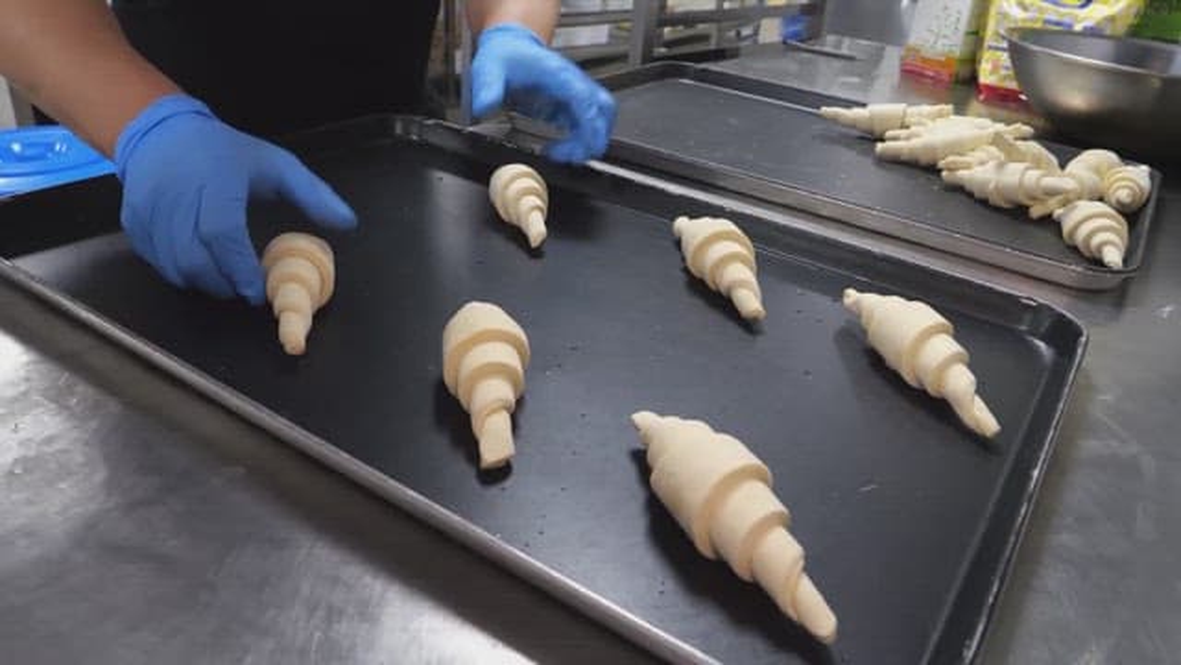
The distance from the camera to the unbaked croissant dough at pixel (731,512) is 55.7cm.
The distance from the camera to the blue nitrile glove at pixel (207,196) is 72.7cm.
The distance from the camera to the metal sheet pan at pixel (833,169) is 101.9cm.
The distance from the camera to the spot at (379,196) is 91.2cm.
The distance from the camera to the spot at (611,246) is 86.9cm.
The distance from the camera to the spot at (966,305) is 79.5cm.
